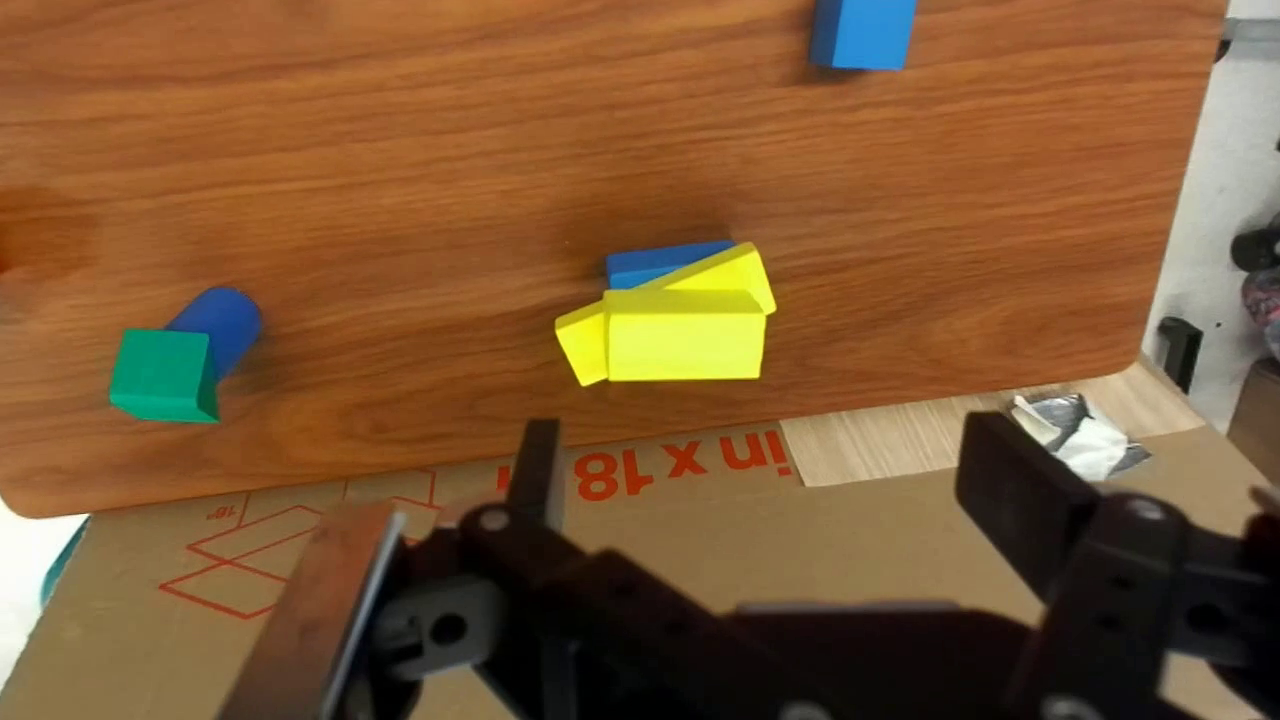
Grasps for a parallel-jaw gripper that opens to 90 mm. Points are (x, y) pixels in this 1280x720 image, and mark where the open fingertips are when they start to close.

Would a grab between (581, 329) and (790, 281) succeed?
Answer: Yes

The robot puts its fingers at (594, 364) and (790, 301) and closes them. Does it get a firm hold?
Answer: Yes

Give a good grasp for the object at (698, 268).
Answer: [[590, 290], [772, 330]]

